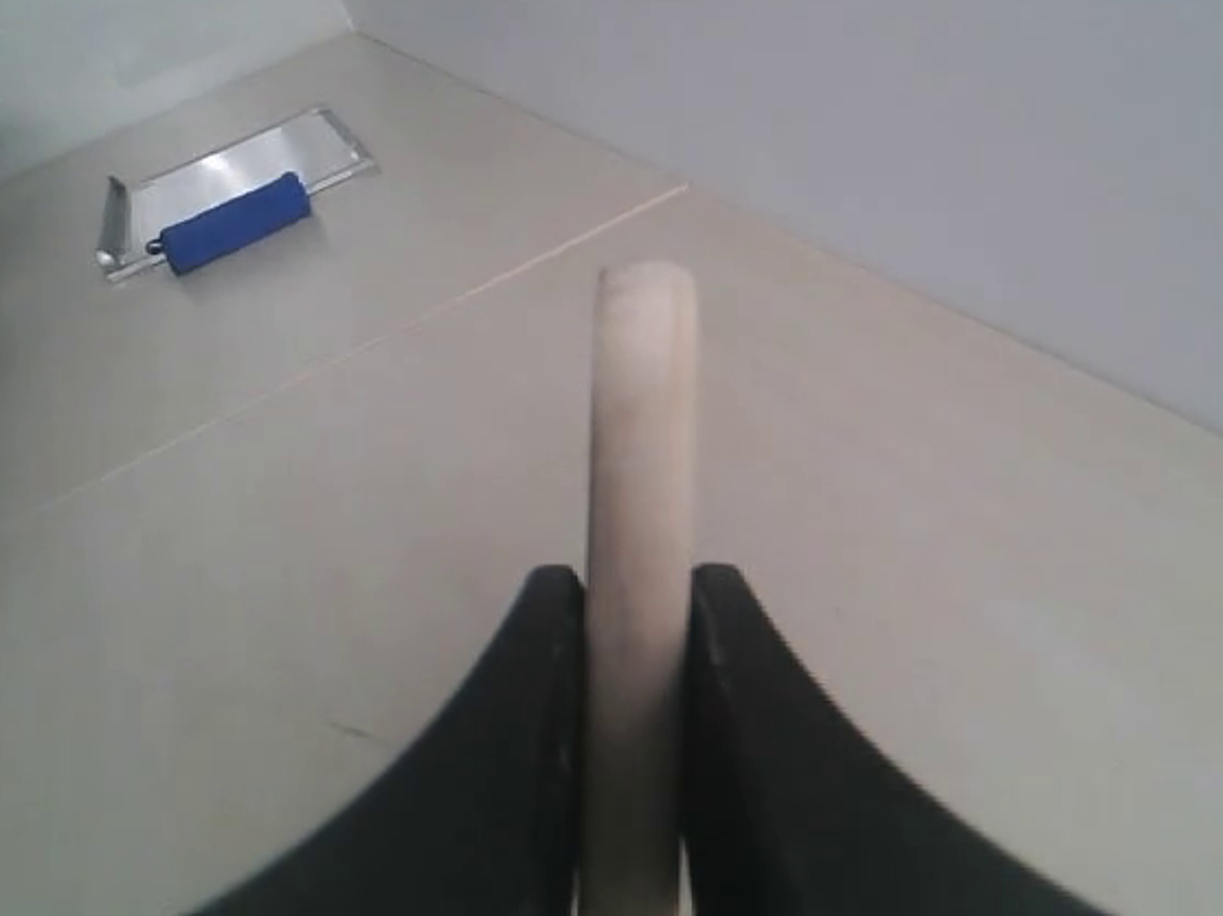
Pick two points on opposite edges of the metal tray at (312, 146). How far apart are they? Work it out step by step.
True size ~ 30.8 cm
Edges: (102, 233), (351, 134)
Apparent size = sqrt((351 - 102)**2 + (233 - 134)**2) = 268 px
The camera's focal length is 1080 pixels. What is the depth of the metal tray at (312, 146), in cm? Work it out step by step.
Distance from the camera = focal length * true size / apparent size = 1080 * 30.8 / 268 = 124.1 cm
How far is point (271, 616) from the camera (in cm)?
54.9
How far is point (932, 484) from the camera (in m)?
0.475
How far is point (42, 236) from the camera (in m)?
1.428
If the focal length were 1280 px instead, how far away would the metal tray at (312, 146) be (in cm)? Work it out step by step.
Distance from the camera = focal length * true size / apparent size = 1280 * 30.8 / 268 = 147.1 cm
